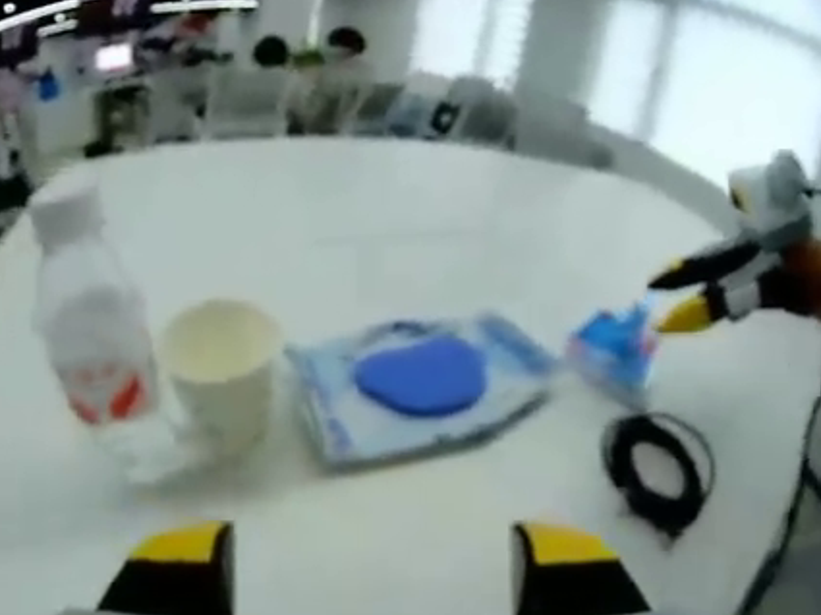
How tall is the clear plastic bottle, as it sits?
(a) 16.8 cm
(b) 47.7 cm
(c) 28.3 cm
a
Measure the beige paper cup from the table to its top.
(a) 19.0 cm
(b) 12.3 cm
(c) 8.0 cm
c
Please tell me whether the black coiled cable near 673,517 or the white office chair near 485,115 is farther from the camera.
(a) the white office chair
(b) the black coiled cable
a
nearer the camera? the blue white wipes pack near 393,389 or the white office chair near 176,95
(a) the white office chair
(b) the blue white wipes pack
b
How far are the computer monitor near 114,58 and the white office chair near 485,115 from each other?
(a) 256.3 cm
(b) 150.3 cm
a
